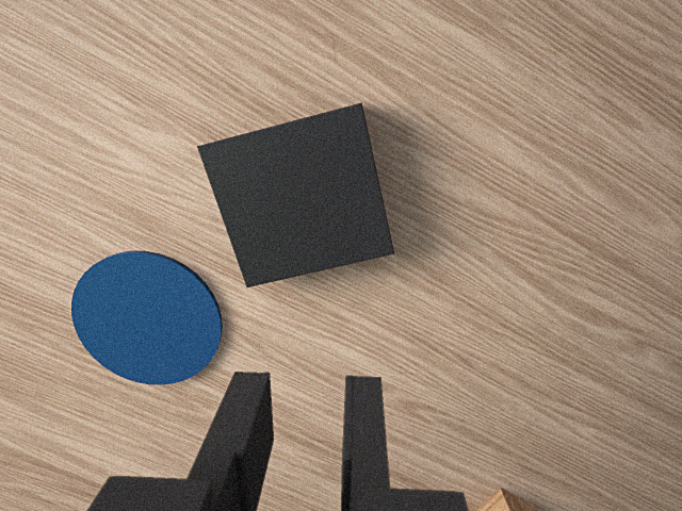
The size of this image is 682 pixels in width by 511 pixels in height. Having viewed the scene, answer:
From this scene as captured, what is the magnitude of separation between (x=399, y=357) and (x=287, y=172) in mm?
136

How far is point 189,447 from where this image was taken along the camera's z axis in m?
0.28

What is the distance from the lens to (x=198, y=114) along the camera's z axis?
0.21m

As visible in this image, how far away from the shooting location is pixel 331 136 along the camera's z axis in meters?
0.19

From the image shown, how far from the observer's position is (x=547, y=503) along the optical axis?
0.962 feet

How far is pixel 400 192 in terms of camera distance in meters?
0.22

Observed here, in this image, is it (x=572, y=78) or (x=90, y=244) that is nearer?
(x=572, y=78)

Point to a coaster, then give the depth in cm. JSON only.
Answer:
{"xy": [146, 317], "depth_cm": 24.2}

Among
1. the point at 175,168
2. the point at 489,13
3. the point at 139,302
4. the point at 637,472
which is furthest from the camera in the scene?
the point at 637,472

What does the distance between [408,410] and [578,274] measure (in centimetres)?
13.6

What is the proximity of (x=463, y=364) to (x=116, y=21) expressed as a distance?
268 mm

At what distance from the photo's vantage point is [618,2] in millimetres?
190

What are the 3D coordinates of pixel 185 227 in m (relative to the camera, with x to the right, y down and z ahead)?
(-0.088, -0.016, 0.228)

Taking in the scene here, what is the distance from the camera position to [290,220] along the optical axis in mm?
203

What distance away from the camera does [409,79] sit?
0.660ft

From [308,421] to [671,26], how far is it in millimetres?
297

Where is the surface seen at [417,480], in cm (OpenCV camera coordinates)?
(5.5, 16.2, 28.7)

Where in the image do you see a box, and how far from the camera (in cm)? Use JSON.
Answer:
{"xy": [299, 196], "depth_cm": 19.9}

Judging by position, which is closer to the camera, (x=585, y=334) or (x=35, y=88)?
(x=35, y=88)
